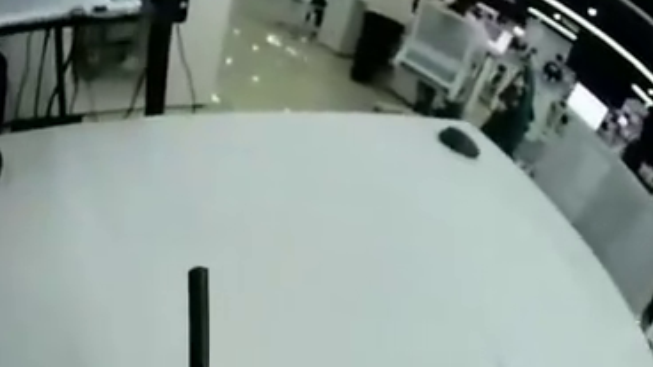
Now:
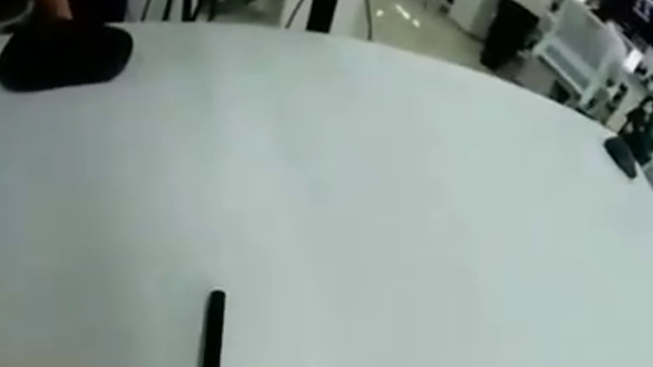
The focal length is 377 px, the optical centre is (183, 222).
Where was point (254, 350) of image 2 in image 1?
[93, 340]
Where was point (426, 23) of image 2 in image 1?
[299, 49]
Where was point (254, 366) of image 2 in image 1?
[94, 348]
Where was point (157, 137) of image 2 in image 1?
[26, 224]
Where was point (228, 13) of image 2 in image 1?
[102, 76]
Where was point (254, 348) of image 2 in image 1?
[93, 339]
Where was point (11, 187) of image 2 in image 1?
out of view
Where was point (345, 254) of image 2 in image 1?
[147, 278]
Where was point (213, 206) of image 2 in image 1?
[63, 263]
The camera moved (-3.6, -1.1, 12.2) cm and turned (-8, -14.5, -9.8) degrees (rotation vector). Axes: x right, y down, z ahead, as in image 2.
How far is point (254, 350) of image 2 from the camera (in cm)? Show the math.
Match in image 1: (93, 340)
Lens distortion: too large to triangulate
Estimated depth: about 14.2 cm
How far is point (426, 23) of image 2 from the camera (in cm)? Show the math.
Match in image 1: (299, 49)
Lens distortion: too large to triangulate
Estimated depth: about 246.1 cm
